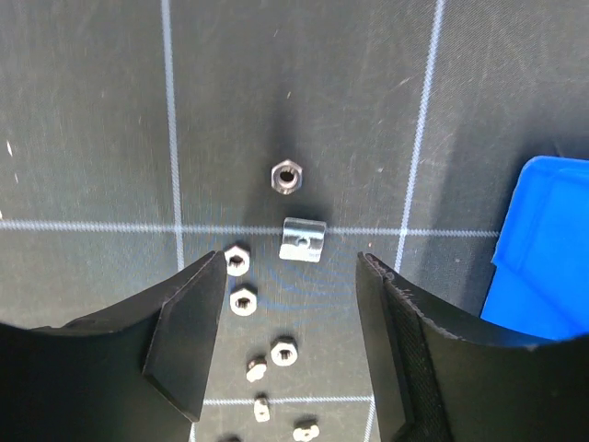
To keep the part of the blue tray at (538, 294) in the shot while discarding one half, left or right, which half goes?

Left

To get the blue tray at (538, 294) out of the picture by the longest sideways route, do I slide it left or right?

Left

